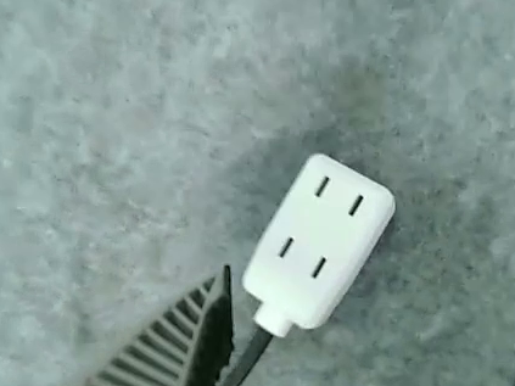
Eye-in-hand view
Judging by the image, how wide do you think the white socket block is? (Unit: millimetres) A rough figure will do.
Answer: 31
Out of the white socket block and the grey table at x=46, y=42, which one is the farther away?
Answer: grey table
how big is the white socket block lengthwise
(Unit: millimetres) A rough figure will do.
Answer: 50
